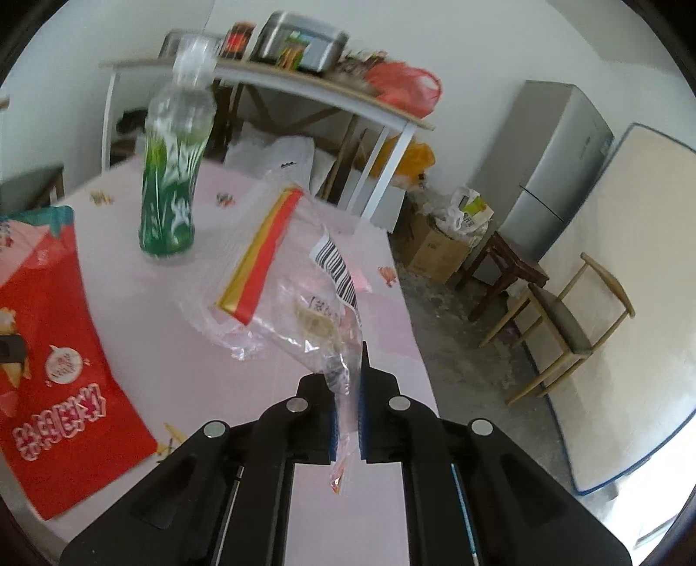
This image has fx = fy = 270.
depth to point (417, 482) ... 48 millimetres
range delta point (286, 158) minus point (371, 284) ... 775 millimetres
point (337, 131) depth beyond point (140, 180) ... 1182 millimetres
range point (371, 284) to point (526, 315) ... 1528 millimetres
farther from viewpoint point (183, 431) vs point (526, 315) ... Point (526, 315)
